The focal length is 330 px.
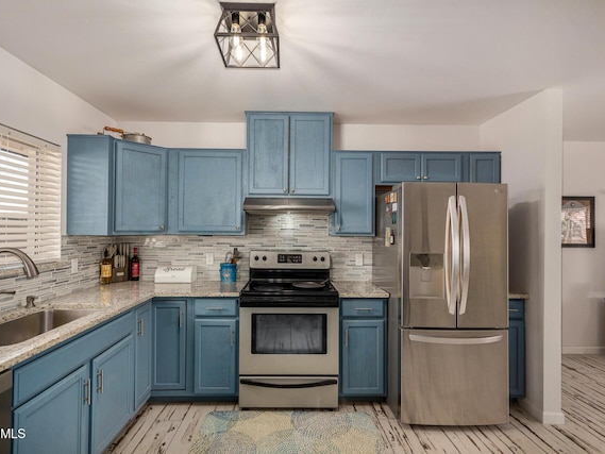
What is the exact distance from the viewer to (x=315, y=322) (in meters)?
2.57

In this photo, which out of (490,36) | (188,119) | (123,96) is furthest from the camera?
(188,119)

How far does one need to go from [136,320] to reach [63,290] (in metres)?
0.65

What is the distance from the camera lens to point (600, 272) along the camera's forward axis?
408 cm

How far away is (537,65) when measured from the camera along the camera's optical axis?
7.16ft

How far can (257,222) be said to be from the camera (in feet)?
10.7

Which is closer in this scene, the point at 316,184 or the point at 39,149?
the point at 39,149

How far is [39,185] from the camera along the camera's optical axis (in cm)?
225

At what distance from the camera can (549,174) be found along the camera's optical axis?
2.56 meters

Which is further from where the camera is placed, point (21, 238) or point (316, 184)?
point (316, 184)

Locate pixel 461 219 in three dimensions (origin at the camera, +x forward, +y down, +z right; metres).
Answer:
(2.37, -0.05, 1.10)

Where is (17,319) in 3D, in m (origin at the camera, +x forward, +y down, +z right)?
(1.83, 0.52, -1.61)

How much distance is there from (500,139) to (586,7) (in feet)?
5.20

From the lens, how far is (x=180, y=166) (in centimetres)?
297

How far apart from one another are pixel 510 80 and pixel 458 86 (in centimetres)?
33

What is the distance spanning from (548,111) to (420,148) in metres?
1.05

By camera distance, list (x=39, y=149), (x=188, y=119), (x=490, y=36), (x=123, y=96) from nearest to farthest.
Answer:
1. (x=490, y=36)
2. (x=39, y=149)
3. (x=123, y=96)
4. (x=188, y=119)

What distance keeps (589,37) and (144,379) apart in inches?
140

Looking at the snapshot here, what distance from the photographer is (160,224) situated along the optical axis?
2.92 m

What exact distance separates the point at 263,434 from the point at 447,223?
6.34 feet

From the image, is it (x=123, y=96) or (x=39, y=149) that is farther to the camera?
(x=123, y=96)

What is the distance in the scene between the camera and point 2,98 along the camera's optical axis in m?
1.91

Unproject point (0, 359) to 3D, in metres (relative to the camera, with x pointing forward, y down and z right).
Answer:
(1.21, 0.50, -1.13)
